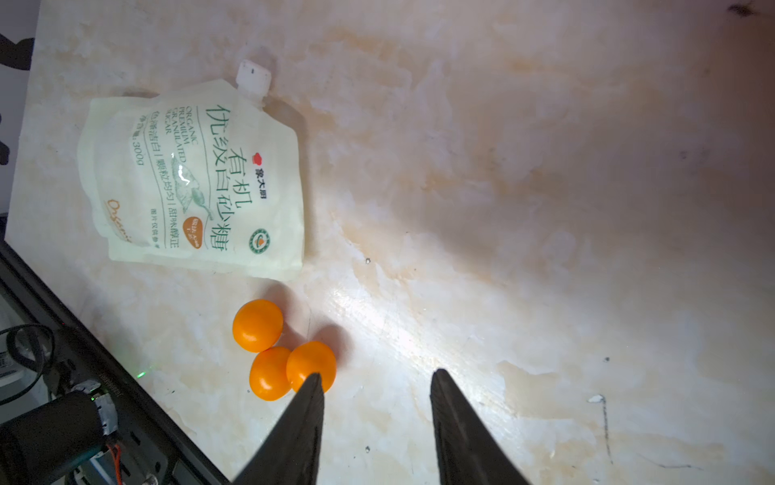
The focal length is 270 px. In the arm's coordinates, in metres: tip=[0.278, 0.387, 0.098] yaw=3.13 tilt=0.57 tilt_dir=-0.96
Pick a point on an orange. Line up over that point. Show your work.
Orange: pixel (311, 359)
Where the gripper would land: (420, 313)
Error right in the image ≈ -0.067 m
Error up in the image ≈ -0.028 m
Image right, in the arm's axes = (cos(yaw), sin(yaw)) = (cos(3.13), sin(3.13)) = (-1.000, 0.012)
Image up, in the arm's axes = (-sin(yaw), cos(yaw)) = (-0.012, -1.000)
Move = error right × image right + error up × image up = -0.067 × (-1.000, 0.012) + (-0.028) × (-0.012, -1.000) = (0.067, 0.027) m
Target = tip + move = (0.278, 0.387) + (0.067, 0.027) = (0.345, 0.414) m
Length of the move = √(0.067² + 0.027²) = 0.072 m
Already lined up (within 0.02 m)? 0.072 ≥ 0.02, so no
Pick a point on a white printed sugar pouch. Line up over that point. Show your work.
White printed sugar pouch: pixel (189, 160)
Where the gripper would land: (420, 313)
Error right in the image ≈ -0.180 m
Error up in the image ≈ 0.101 m
Image right, in the arm's axes = (cos(yaw), sin(yaw)) = (cos(3.13), sin(3.13)) = (-1.000, 0.012)
Image up, in the arm's axes = (-sin(yaw), cos(yaw)) = (-0.012, -1.000)
Move = error right × image right + error up × image up = -0.180 × (-1.000, 0.012) + 0.101 × (-0.012, -1.000) = (0.179, -0.103) m
Target = tip + move = (0.278, 0.387) + (0.179, -0.103) = (0.457, 0.284) m
Length of the move = √(0.179² + (-0.103)²) = 0.207 m
Already lined up (within 0.02 m)? 0.207 ≥ 0.02, so no
